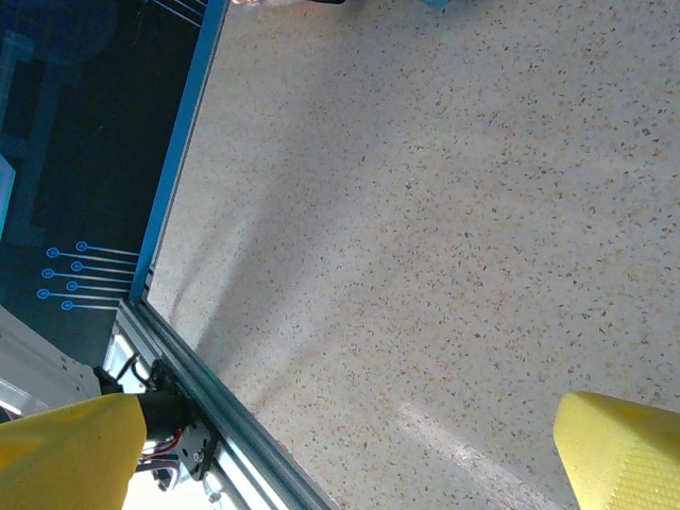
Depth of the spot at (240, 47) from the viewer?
59.9 cm
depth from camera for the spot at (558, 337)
25.6 cm
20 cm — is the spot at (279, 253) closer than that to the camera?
no
